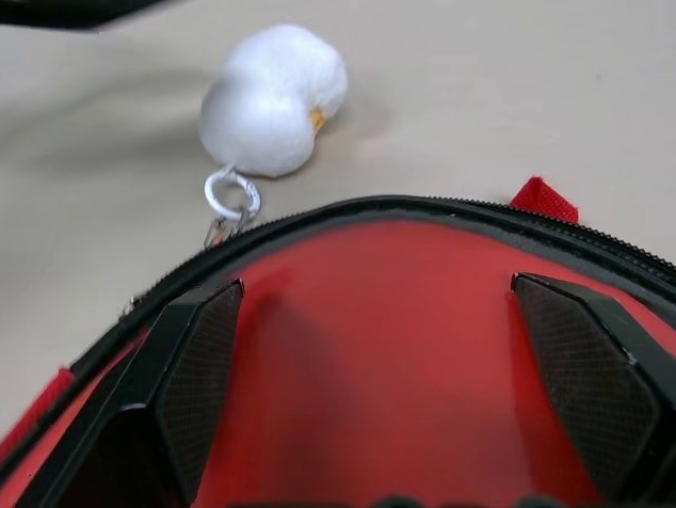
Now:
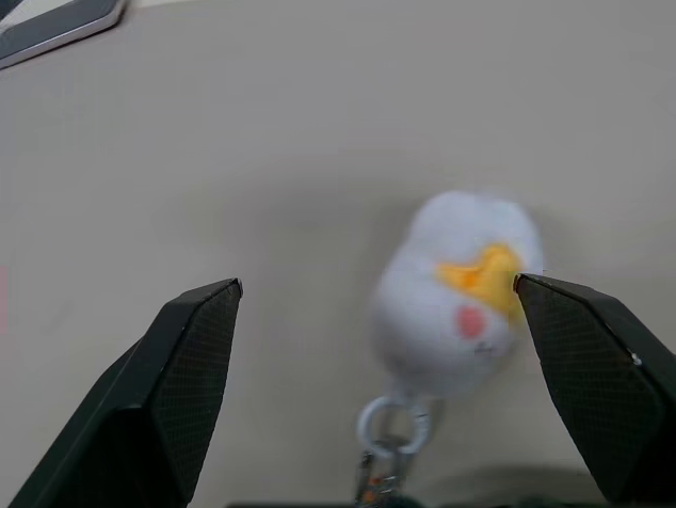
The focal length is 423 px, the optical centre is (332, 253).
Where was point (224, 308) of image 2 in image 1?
on the gripper
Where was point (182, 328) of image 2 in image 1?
on the gripper
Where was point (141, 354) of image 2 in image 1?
on the gripper
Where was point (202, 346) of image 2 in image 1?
on the gripper
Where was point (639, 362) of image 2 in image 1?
on the gripper
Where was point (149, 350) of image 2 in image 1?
on the gripper
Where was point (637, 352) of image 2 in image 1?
on the gripper
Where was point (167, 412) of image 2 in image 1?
on the gripper
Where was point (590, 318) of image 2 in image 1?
on the gripper
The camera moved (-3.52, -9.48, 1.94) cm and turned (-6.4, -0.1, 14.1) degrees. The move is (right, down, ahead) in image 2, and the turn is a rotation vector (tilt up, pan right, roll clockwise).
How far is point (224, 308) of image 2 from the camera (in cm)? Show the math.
In image 1: it moves with the camera, so can't triangulate
Depth by eye ≈ 9.4 cm
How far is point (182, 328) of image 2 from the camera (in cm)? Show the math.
In image 1: it moves with the camera, so can't triangulate
Depth by eye ≈ 7.2 cm
